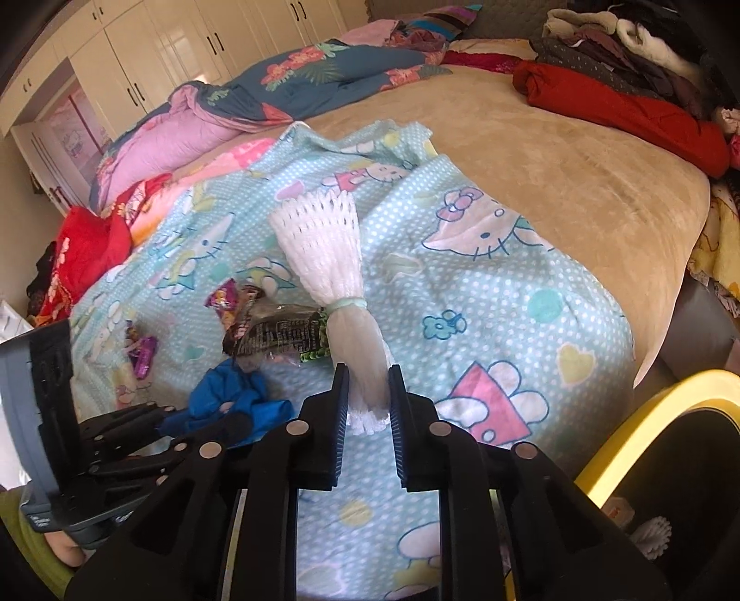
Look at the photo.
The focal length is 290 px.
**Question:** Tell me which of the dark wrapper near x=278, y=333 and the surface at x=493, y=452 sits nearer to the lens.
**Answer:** surface at x=493, y=452

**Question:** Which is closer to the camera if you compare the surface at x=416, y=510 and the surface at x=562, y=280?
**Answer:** surface at x=416, y=510

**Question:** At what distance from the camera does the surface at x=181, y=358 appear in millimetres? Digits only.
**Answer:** 221

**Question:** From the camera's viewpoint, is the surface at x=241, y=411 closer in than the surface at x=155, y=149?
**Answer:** yes

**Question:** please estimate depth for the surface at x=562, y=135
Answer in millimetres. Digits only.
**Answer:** 305

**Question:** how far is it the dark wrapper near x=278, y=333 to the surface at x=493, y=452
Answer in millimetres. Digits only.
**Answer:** 136

